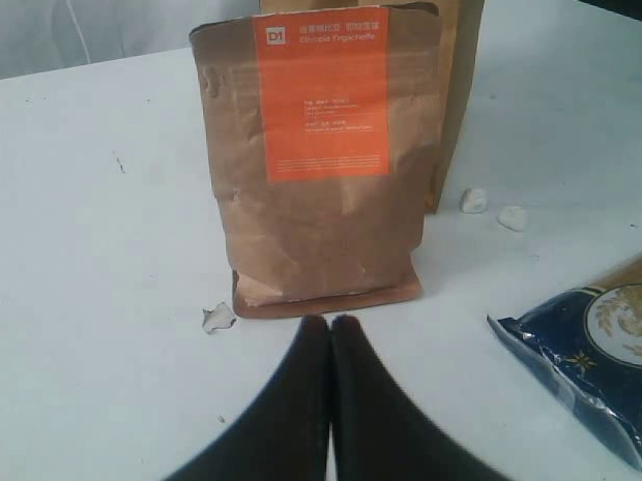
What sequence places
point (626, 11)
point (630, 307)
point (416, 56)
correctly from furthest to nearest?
1. point (626, 11)
2. point (630, 307)
3. point (416, 56)

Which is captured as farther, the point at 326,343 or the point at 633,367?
the point at 633,367

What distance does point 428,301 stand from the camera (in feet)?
1.078

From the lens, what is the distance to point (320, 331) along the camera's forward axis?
0.108 meters

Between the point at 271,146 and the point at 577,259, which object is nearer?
the point at 271,146

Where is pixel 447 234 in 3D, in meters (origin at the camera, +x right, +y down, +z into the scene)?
(0.093, -0.005, 0.375)

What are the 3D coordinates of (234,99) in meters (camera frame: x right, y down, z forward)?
(-0.040, -0.066, 0.236)

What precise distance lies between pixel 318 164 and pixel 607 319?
0.173m

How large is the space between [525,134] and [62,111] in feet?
1.489

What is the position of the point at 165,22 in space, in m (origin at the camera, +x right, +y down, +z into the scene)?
(-0.217, -0.304, 0.703)

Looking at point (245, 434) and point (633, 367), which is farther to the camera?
point (633, 367)

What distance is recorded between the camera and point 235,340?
308 millimetres

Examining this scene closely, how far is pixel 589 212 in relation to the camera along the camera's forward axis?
0.388m

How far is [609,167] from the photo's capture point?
430mm

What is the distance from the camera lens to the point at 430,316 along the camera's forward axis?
31.9 centimetres

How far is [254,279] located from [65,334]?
0.119 m

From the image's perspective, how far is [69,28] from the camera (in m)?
0.661

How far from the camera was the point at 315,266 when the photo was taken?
0.970 ft

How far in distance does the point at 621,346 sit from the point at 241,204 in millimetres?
208

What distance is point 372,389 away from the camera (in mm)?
85

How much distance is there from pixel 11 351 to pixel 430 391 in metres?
0.242

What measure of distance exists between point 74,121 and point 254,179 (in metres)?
0.329

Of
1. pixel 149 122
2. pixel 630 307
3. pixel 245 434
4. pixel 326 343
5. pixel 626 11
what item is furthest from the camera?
pixel 626 11
